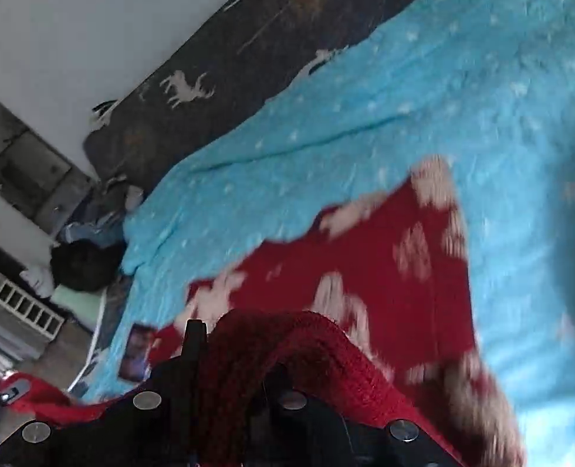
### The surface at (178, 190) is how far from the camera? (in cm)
122cm, roughly.

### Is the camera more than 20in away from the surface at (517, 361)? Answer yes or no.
No

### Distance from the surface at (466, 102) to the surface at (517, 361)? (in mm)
Estimated: 412mm.

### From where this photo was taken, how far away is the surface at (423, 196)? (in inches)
About 14in.

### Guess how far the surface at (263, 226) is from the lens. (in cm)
Roughly 68cm from the viewpoint.

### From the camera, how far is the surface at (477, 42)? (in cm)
It's about 63cm away.

